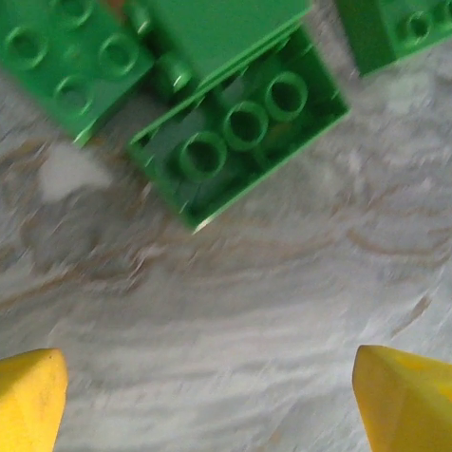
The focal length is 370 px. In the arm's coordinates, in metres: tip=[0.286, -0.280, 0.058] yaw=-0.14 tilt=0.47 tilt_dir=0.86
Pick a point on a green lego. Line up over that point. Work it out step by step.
Green lego: at (66, 49)
Going straight down, the gripper lands at: (177, 320)
Offset right in the picture ≈ -0.033 m
Offset up in the picture ≈ 0.081 m
Picture right, in the arm's axes = (cos(yaw), sin(yaw)) = (cos(-0.14), sin(-0.14)) = (0.990, -0.140)
Picture up, in the arm's axes = (-sin(yaw), cos(yaw)) = (0.140, 0.990)
Move = offset right * picture right + offset up * picture up = -0.033 * (0.990, -0.140) + 0.081 * (0.140, 0.990) = (-0.021, 0.085) m
Target = tip + move = (0.286, -0.280) + (-0.021, 0.085) = (0.265, -0.195) m
Length of the move = sqrt((-0.021)^2 + 0.085^2) = 0.088 m
Lined up to begin with (within 0.02 m)? 0.088 >= 0.02, so no
